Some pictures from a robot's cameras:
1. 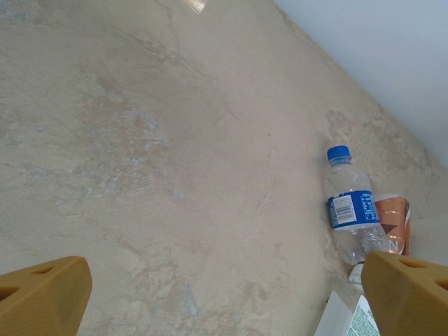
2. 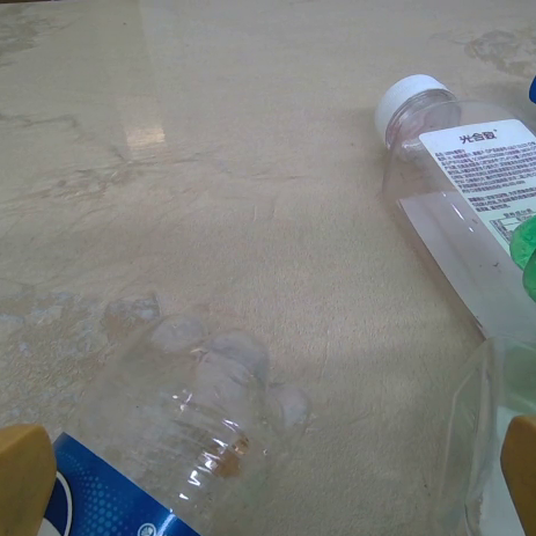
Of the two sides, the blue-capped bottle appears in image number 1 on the right.
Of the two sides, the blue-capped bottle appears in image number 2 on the left.
